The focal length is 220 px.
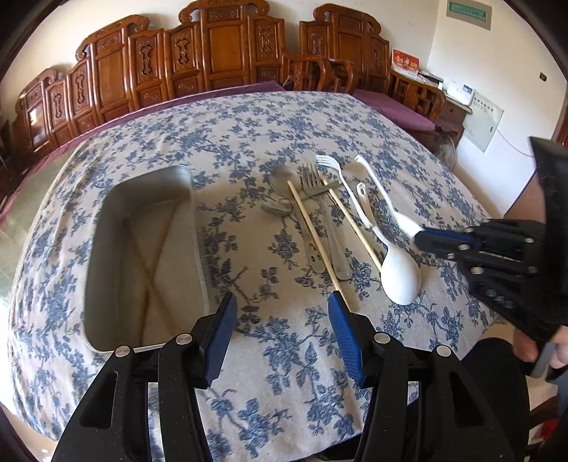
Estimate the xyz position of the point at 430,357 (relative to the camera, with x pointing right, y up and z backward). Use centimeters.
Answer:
(5.9, -4.6, -6.4)

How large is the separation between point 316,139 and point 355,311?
0.332 metres

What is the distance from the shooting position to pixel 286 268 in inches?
8.71

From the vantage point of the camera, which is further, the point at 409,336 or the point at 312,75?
the point at 312,75

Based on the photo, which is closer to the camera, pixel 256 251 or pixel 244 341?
pixel 244 341

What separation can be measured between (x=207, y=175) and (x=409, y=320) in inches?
12.88

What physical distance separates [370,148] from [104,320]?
49.9 cm

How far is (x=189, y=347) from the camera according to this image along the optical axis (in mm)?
72

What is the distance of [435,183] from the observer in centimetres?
34.3

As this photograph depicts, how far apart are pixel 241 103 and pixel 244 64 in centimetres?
75.1

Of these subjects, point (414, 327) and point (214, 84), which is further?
point (214, 84)

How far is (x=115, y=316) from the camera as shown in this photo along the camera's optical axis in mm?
165

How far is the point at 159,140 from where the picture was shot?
0.382 metres

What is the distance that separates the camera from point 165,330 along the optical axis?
0.172 metres

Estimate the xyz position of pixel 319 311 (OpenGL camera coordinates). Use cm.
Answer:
(3.4, -6.5, -19.5)

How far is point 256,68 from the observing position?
955 millimetres

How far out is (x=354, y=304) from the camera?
0.200 meters

